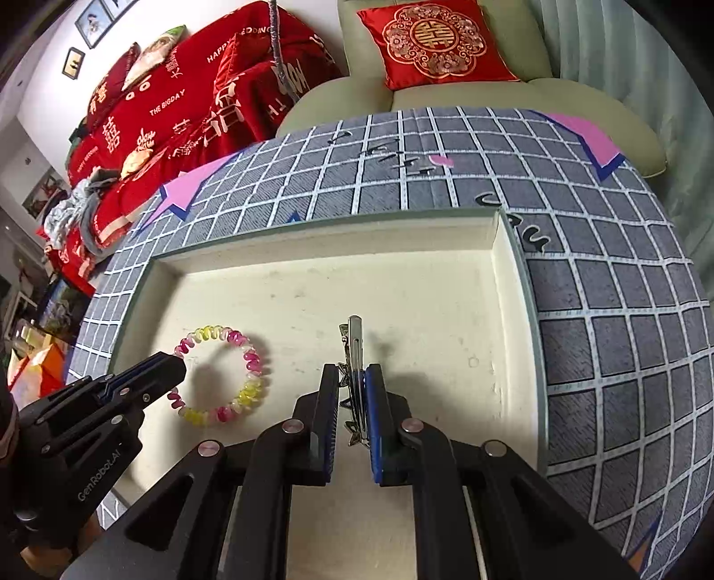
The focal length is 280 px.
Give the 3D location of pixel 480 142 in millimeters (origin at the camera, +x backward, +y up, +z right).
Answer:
(-217, 163, 131)

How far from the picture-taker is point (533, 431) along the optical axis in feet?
0.276

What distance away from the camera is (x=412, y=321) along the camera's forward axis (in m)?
0.149

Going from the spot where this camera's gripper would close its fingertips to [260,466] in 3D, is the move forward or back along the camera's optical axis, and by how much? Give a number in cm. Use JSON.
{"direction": "back", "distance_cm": 7.3}

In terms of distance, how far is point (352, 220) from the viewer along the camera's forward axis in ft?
0.520

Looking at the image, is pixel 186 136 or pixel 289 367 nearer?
pixel 289 367

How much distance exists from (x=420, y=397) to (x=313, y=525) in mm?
89

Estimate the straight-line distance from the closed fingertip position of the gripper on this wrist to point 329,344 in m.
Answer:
0.032

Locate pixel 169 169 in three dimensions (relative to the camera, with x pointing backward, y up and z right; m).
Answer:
(-0.790, 0.519, -0.687)

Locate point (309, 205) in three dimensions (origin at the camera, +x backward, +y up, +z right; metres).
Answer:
(-0.227, 0.087, -0.034)

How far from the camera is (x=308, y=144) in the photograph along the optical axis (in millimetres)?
292

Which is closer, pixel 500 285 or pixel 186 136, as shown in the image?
pixel 500 285

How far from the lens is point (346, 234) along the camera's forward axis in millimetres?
165

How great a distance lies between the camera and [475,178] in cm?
19.3

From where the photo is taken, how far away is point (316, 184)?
0.239m

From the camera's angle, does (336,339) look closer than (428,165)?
Yes

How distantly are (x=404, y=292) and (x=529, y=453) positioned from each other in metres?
0.111

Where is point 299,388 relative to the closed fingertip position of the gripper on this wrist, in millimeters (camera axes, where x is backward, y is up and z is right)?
(-17, -10, -29)

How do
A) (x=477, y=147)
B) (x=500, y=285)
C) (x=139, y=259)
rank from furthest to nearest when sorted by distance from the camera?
(x=139, y=259) → (x=477, y=147) → (x=500, y=285)

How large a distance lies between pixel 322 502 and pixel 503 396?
10.5 centimetres

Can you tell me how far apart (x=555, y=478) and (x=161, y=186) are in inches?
25.97

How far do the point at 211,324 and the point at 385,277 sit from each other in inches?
5.18

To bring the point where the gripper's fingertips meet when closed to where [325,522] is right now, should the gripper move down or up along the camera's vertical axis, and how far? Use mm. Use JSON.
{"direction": "down", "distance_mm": 74}

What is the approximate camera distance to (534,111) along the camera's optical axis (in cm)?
23.0

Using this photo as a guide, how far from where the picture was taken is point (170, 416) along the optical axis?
0.525 ft

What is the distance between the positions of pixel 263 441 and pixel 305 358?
89 millimetres

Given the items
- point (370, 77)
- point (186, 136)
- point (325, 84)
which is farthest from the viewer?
point (186, 136)
